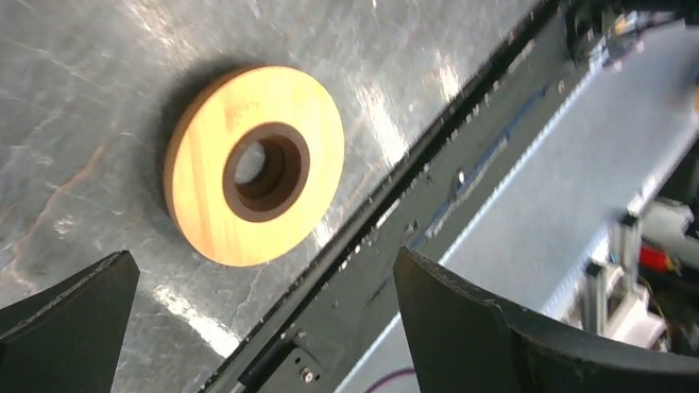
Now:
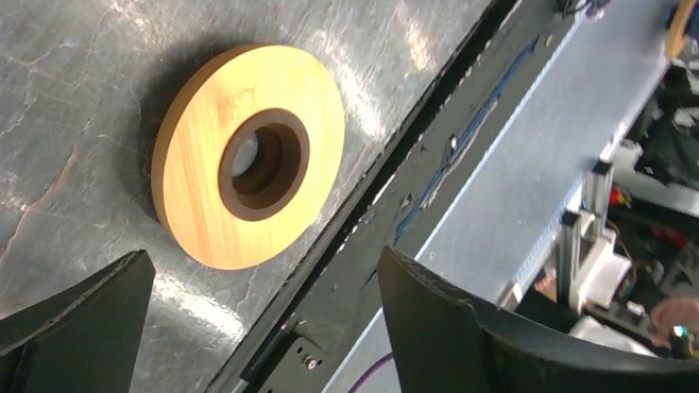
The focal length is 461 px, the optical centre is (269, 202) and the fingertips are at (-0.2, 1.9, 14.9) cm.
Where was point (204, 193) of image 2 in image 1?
[209, 191]
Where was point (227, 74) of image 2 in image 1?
[236, 88]
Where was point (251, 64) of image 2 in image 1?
[258, 80]
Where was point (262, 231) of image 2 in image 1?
[263, 232]
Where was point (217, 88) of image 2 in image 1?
[225, 99]
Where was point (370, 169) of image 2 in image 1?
[375, 194]
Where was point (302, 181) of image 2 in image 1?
[302, 190]
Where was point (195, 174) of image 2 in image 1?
[202, 173]
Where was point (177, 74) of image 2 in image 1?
[195, 88]
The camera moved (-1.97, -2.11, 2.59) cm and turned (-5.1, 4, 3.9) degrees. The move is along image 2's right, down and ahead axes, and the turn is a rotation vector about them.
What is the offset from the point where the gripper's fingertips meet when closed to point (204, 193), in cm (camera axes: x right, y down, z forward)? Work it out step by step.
Same point in image 1: (209, 191)
Lens distortion: small
Corrected for the turn = (209, 191) rotated by (5.1, -4, -3.9) degrees = (173, 155)
Disparity in y = 155 - 193 = -38 px
Pixels from centre = 155 - 202 = -47 px
Depth = (focal length * move down - pixels from centre * move ahead) / disparity = (461 * (-2.11) - (-47) * 2.59) / (-38) = (-972.71 - (-121.73)) / (-38) = -850.98 / (-38) = 22.4 cm
Right of the camera = (x - centre x) * depth / focal length = (204 - 269) * 22.4 / 461 = -3.2 cm
Down from the camera = (y - centre y) * depth / focal length = (193 - 202) * 22.4 / 461 = -0.4 cm
Offset = (right, down, depth) - fingertips = (-3.2, -0.4, 22.4) - (-0.2, 1.9, 14.9) = (-3.0, -2.3, 7.5) cm
Between the fingers? no
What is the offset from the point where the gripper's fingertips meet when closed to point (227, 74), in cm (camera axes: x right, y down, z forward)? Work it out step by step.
Same point in image 1: (236, 88)
Lens distortion: small
Corrected for the turn = (236, 88) rotated by (5.1, -4, -3.9) degrees = (193, 46)
Disparity in x = 193 - 227 = -34 px
Pixels from centre = 193 - 269 = -76 px
Depth = (focal length * move right - pixels from centre * move ahead) / disparity = (461 * (-1.97) - (-76) * 2.59) / (-34) = (-908.17 - (-196.84)) / (-34) = -711.33 / (-34) = 20.9 cm
Right of the camera = (x - centre x) * depth / focal length = (227 - 269) * 20.9 / 461 = -1.9 cm
Down from the camera = (y - centre y) * depth / focal length = (74 - 202) * 20.9 / 461 = -5.8 cm
Offset = (right, down, depth) - fingertips = (-1.9, -5.8, 20.9) - (-0.2, 1.9, 14.9) = (-1.7, -7.7, 6.0) cm
Between the fingers? no
